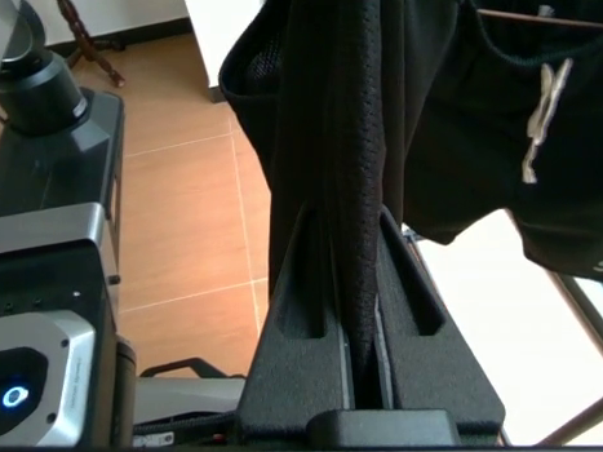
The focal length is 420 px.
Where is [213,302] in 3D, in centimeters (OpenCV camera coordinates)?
(-28.5, 24.8, 134.4)

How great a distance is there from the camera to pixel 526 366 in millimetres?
1102

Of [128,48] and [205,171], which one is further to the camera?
[128,48]

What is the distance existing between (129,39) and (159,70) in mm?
537

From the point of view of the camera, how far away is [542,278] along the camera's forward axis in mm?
1240

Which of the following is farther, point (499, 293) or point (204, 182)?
point (204, 182)

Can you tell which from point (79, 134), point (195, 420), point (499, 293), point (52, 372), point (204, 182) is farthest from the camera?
point (204, 182)

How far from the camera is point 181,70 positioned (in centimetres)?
229.6

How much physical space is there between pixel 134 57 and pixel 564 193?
99.62 inches

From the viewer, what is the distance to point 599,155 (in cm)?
45.3

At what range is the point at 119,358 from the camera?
1.435 feet

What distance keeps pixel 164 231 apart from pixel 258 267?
42.1cm

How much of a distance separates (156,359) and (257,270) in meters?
0.405

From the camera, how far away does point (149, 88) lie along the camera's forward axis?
2.220 metres

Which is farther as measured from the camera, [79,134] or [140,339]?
[140,339]

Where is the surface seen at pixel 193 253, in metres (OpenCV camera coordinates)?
(-0.385, 0.099, 1.478)

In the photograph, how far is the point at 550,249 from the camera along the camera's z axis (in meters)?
0.590

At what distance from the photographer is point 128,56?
2.476 m

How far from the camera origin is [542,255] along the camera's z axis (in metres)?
0.616

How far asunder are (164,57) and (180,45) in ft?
0.439

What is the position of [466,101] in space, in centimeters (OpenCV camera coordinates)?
(19.9, -15.0, 50.0)

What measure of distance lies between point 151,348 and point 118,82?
1648 mm

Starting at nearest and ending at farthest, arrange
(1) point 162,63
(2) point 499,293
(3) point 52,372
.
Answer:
(3) point 52,372 → (2) point 499,293 → (1) point 162,63
